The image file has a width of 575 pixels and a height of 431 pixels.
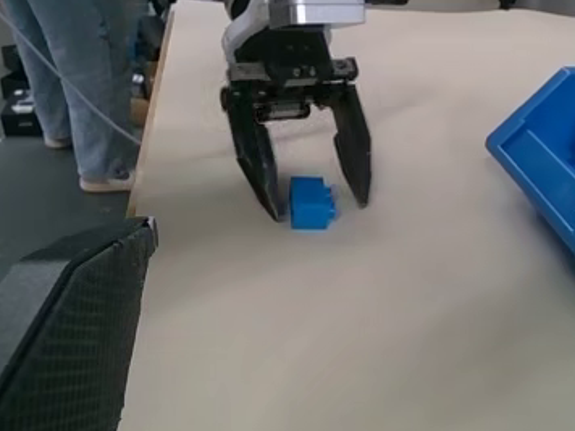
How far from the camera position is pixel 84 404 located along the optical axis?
0.077 m

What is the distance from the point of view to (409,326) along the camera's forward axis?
0.929ft

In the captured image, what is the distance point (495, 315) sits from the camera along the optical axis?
29.0cm

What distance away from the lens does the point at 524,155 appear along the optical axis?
354mm

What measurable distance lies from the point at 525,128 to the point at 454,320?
0.142 metres

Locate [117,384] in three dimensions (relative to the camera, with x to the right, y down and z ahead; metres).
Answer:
(-0.022, 0.022, 0.088)

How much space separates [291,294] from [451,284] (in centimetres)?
7.9

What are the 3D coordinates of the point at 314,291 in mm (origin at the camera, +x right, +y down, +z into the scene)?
(13, 35, 302)

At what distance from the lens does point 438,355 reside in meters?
0.269

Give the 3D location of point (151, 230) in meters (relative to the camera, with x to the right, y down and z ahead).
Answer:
(-0.022, 0.002, 0.105)

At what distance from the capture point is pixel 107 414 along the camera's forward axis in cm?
8.4

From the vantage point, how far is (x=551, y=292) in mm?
305

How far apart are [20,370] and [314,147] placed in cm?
36.7

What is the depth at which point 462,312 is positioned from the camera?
0.293 m

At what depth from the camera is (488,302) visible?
0.299 m
